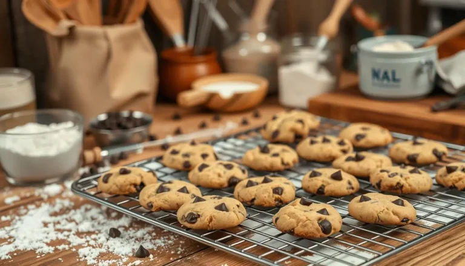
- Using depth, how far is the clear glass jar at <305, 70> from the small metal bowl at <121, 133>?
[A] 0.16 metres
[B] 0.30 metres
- [B]
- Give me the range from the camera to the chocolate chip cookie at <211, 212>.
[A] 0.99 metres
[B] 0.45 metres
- [A]
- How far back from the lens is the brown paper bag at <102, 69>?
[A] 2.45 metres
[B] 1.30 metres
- [B]
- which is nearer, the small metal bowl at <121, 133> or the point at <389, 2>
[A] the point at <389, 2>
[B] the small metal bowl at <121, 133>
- [B]
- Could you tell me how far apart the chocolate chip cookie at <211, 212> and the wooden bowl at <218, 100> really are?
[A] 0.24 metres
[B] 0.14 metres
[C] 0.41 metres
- [C]
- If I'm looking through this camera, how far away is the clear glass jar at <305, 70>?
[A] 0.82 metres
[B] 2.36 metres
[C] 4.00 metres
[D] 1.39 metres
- [D]
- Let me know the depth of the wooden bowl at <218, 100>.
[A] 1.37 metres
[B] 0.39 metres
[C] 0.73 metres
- [A]
